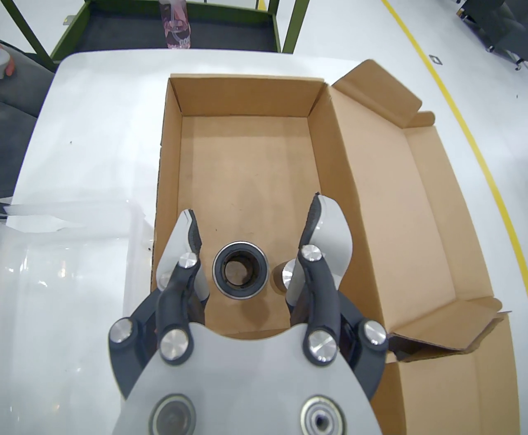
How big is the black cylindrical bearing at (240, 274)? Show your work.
Real span ≈ 5.1 cm
Edge pixels: (240, 241), (240, 299)
Apparent span = 299 - 241 = 58 px
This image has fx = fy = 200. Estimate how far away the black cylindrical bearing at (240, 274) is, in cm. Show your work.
Depth = focal length · real span / apparent span = 200 · 5.1 / 58 = 17.6 cm
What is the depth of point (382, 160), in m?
0.270
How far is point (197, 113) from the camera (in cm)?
30.3
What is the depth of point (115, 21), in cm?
62.0
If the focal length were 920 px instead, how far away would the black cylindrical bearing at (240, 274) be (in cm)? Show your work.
Depth = focal length · real span / apparent span = 920 · 5.1 / 58 = 80.9 cm
